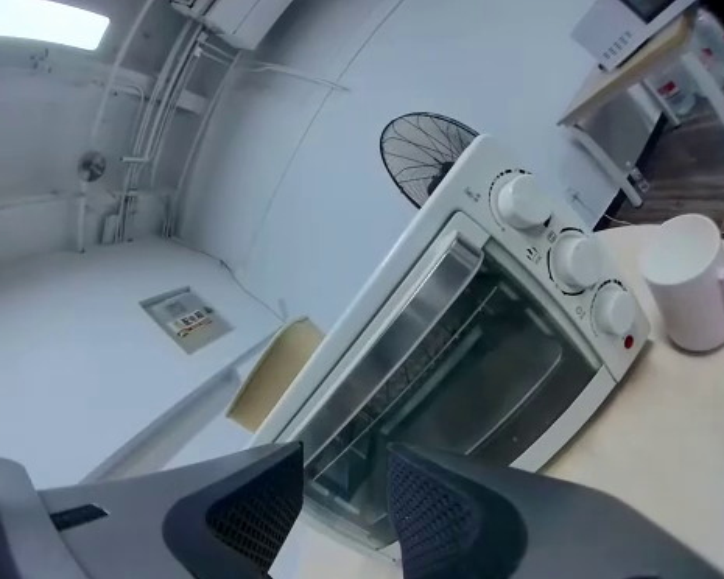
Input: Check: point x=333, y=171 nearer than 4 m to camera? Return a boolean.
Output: true
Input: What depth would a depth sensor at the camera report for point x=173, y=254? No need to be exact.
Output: approximately 1.7 m
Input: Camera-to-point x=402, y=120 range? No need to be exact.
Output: approximately 1.1 m
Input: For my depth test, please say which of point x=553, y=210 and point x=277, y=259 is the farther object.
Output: point x=277, y=259
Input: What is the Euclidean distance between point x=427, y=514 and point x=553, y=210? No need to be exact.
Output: approximately 0.2 m
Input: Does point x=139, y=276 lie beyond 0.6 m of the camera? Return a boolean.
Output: true
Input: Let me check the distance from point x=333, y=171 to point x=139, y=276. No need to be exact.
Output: approximately 1.6 m
